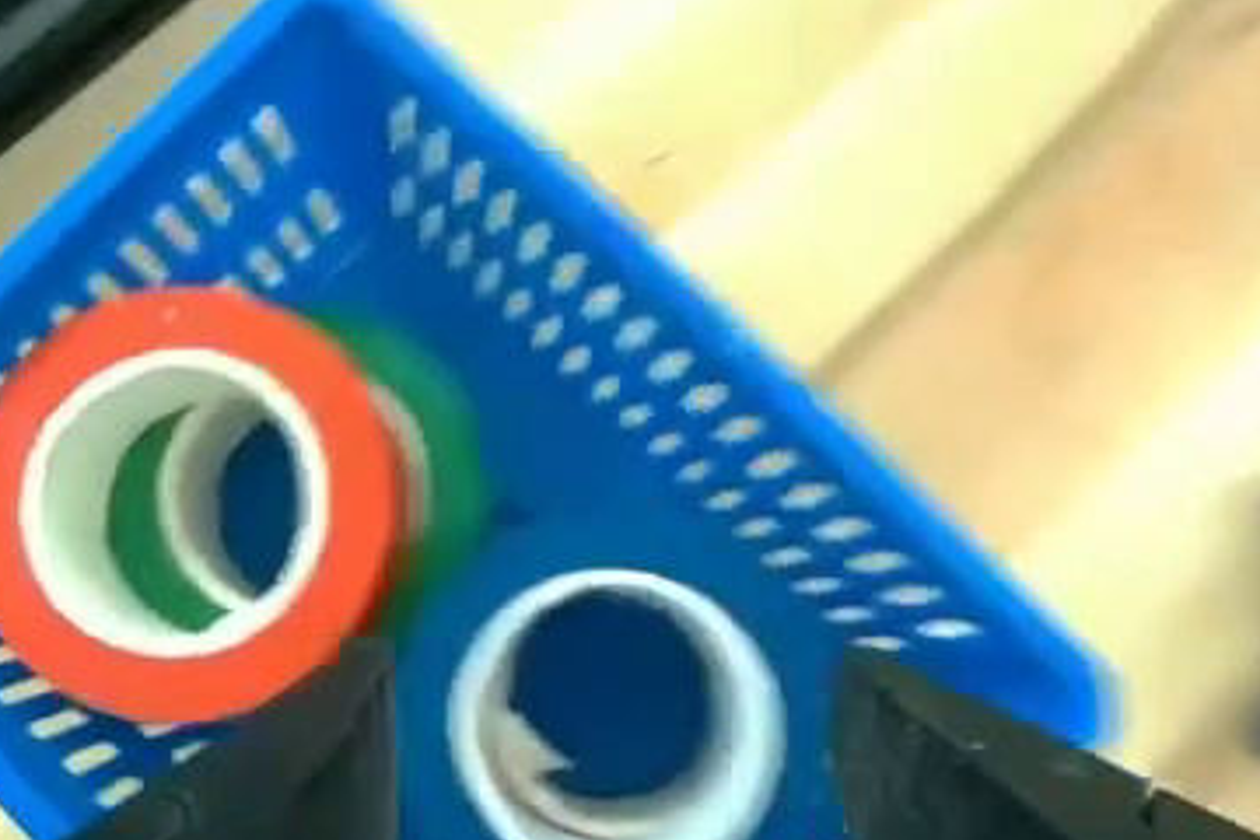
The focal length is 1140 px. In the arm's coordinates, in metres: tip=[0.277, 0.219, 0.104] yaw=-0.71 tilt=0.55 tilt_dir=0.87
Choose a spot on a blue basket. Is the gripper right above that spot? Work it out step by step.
Blue basket: at (323, 180)
Going straight down, the gripper lands at: (582, 709)
Offset right in the image ≈ -0.043 m
Offset up in the image ≈ 0.086 m
Image right, in the arm's axes = (cos(yaw), sin(yaw)) = (cos(-0.71), sin(-0.71)) = (0.758, -0.652)
Image up, in the arm's axes = (-sin(yaw), cos(yaw)) = (0.652, 0.758)
Move = offset right × image right + offset up × image up = -0.043 × (0.758, -0.652) + 0.086 × (0.652, 0.758) = (0.023, 0.093) m
Target = tip + move = (0.277, 0.219) + (0.023, 0.093) = (0.300, 0.312) m
Length of the move = √(0.023² + 0.093²) = 0.096 m
Lined up (within 0.02 m)? 0.096 ≥ 0.02, so no
